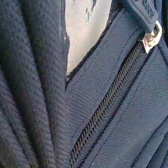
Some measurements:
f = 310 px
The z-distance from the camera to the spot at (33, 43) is sixty-seven millimetres.
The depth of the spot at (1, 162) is sixty-four millimetres.
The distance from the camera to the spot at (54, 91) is seventy-two millimetres.
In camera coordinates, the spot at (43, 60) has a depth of sixty-eight millimetres.
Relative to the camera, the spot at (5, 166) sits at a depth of sixty-four millimetres.
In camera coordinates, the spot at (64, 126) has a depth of seventy-six millimetres.
